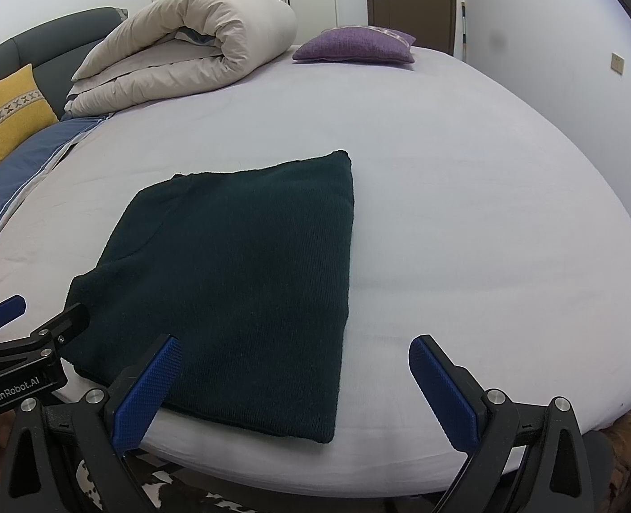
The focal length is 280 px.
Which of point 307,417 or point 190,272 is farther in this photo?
point 190,272

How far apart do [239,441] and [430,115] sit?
571mm

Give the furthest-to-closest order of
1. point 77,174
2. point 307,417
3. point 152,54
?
1. point 152,54
2. point 77,174
3. point 307,417

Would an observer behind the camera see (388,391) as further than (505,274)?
No

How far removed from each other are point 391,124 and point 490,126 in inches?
9.00

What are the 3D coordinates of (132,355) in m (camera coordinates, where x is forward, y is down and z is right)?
(0.155, 0.071, -0.129)

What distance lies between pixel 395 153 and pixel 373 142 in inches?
1.64

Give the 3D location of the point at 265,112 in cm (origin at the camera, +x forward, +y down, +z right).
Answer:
(49.1, -28.6, -9.4)

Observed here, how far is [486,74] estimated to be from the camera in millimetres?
1567

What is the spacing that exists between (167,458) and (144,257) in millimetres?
176

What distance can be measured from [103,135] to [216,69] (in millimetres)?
397

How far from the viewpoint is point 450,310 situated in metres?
0.208

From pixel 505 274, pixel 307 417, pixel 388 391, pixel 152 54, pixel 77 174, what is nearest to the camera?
pixel 307 417

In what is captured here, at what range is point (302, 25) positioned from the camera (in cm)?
158.1

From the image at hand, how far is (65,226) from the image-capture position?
1.053 ft

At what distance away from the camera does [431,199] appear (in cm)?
29.7

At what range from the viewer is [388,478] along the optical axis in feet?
0.432

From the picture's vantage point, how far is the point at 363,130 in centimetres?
41.4

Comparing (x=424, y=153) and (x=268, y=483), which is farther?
(x=424, y=153)

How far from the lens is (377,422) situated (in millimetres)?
158

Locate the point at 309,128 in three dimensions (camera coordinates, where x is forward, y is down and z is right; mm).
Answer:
(428, -213, -8)

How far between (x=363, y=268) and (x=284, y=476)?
0.179 m

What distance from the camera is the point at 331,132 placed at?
1.354 ft
